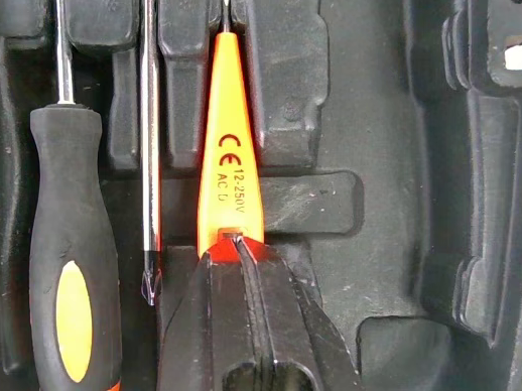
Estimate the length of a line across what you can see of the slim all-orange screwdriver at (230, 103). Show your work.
Real size ≈ 5.0 cm
Edge pixels: (230, 32), (230, 231)
Size in pixels = 231 - 32 = 199 px
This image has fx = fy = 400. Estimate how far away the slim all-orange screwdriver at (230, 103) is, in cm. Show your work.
Depth = focal length × real size / size in pixels = 400 × 5.0 / 199 = 10.1 cm
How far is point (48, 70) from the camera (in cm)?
10.3
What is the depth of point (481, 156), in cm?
10.0
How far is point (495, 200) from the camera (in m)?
0.100
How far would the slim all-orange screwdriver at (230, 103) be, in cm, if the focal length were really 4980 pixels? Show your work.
Depth = focal length × real size / size in pixels = 4980 × 5.0 / 199 = 125.1 cm
